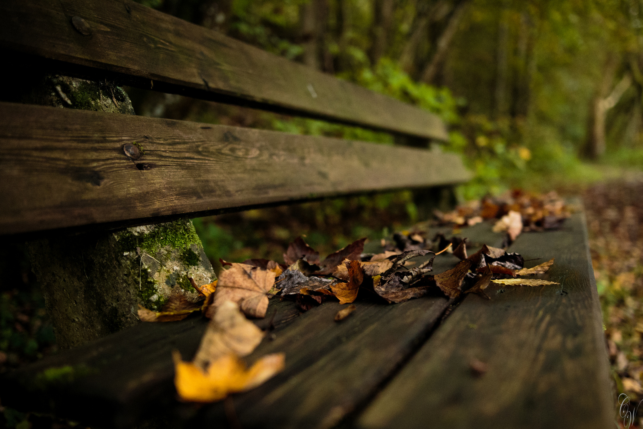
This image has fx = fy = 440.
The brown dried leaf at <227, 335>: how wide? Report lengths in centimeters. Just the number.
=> 5.3
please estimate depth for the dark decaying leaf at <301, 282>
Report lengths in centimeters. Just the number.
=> 50.5
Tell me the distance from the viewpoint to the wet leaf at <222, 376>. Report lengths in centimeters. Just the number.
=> 29.8
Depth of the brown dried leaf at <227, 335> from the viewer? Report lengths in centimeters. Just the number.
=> 33.9
